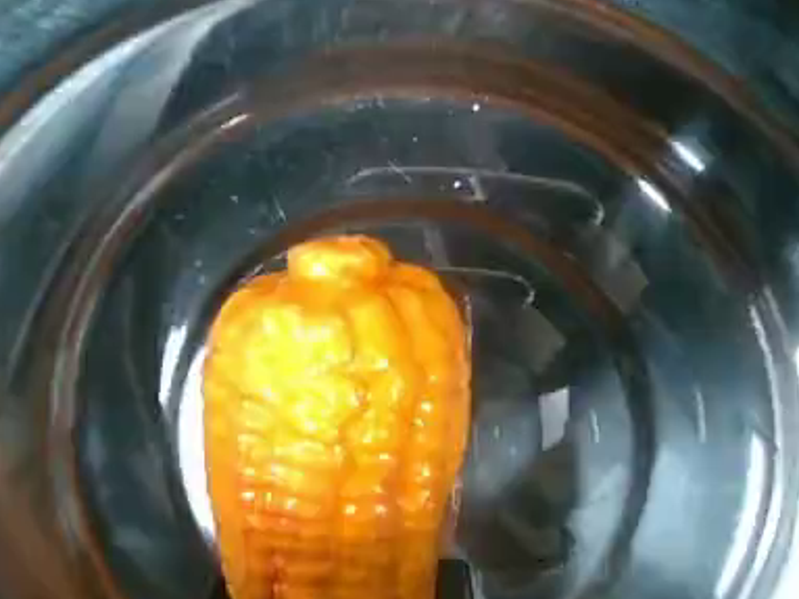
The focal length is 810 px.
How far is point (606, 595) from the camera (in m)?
0.216
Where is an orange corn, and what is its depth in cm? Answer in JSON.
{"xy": [339, 372], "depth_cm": 12.2}
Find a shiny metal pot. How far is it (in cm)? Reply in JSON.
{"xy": [747, 257], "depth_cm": 20.8}
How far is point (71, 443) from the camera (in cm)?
20.8
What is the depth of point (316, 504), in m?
0.122
